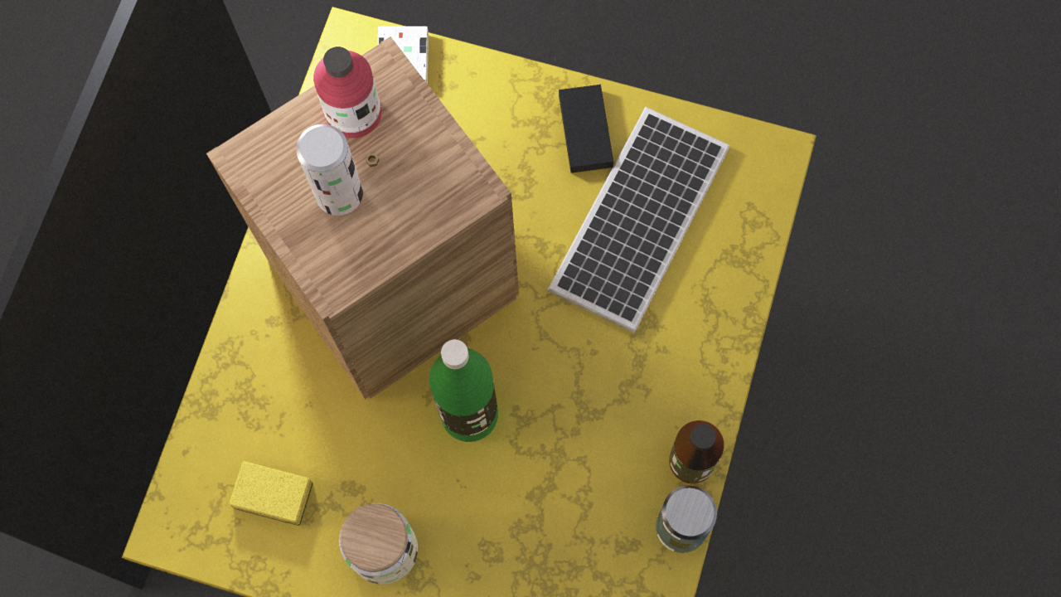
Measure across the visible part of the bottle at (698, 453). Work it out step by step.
Real span ≈ 5.8 cm
Edges: (674, 441), (717, 463)
Apparent span = √((717 − 674)² + (463 − 441)²) = 48 px
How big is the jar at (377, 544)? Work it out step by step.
Real span ≈ 8.6 cm
Edges: (353, 569), (405, 517)
Apparent span = √((405 − 353)² + (569 − 517)²) = 74 px
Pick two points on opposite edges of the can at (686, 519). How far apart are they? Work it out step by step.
Real span ≈ 6.4 cm
Edges: (661, 507), (709, 531)
Apparent span = √((709 − 661)² + (531 − 507)²) = 54 px
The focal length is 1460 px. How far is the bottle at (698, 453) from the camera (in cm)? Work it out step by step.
Depth = focal length × real span ÷ apparent span = 1460 × 5.8 ÷ 48 = 176.4 cm
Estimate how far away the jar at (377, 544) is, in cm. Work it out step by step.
Depth = focal length × real span ÷ apparent span = 1460 × 8.6 ÷ 74 = 169.7 cm
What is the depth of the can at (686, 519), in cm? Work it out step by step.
Depth = focal length × real span ÷ apparent span = 1460 × 6.4 ÷ 54 = 173.0 cm
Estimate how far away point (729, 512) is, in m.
2.661
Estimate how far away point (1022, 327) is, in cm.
275.8
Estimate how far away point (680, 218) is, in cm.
197.8
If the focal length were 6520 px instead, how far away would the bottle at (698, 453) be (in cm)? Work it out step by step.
Depth = focal length × real span ÷ apparent span = 6520 × 5.8 ÷ 48 = 787.8 cm
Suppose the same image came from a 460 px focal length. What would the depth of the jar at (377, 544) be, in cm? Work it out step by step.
Depth = focal length × real span ÷ apparent span = 460 × 8.6 ÷ 74 = 53.5 cm
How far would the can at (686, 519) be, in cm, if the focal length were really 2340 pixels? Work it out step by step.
Depth = focal length × real span ÷ apparent span = 2340 × 6.4 ÷ 54 = 277.3 cm
